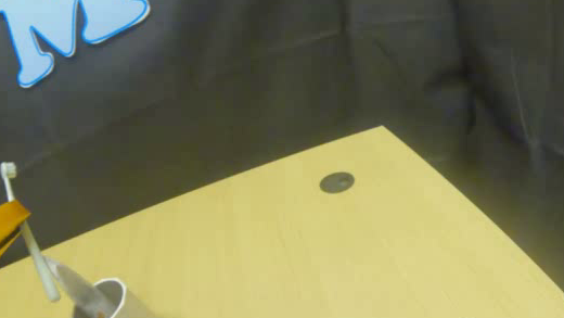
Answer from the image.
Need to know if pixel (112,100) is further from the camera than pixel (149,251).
Yes
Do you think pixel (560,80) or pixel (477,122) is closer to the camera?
Pixel (560,80)
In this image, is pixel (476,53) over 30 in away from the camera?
No
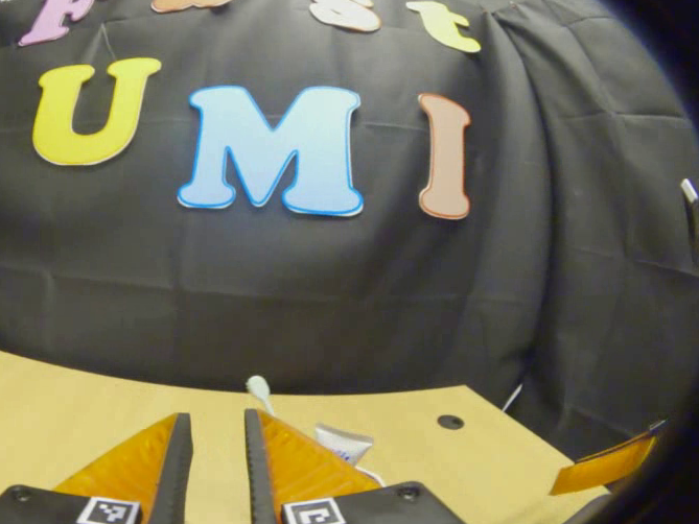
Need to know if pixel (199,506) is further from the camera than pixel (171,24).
No
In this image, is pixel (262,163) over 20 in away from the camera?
Yes
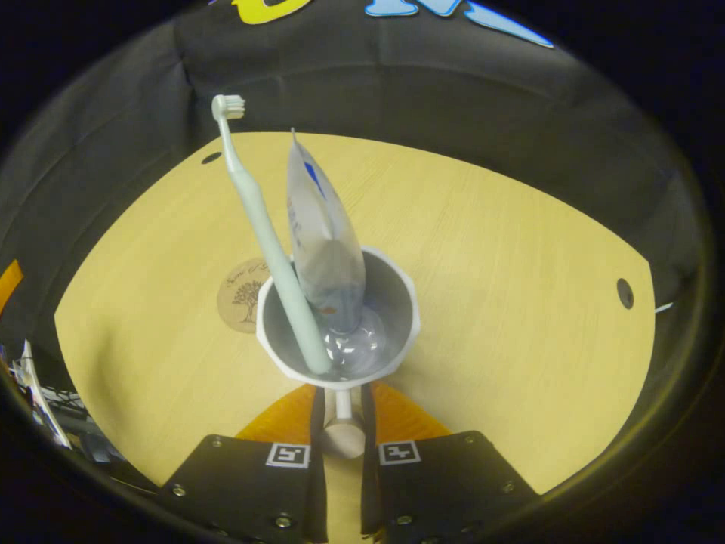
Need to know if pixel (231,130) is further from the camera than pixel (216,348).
Yes
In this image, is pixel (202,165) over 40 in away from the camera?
No
